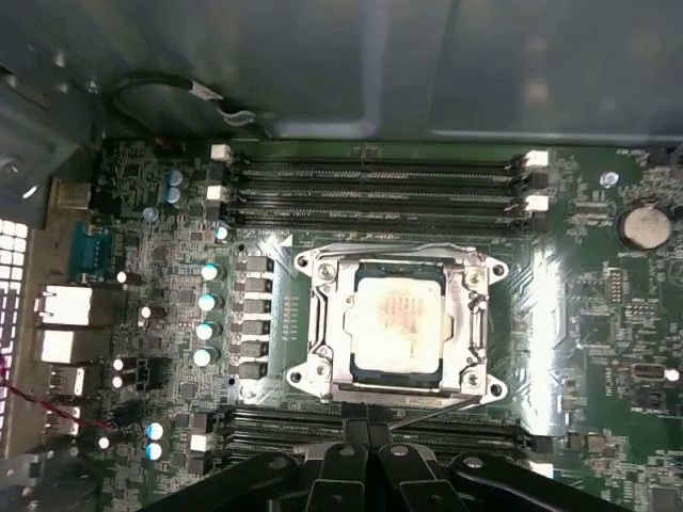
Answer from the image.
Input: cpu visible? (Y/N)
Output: Y
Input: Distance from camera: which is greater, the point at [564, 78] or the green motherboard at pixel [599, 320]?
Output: Out of the point at [564, 78] and the green motherboard at pixel [599, 320], the one further from the camera is the green motherboard at pixel [599, 320].
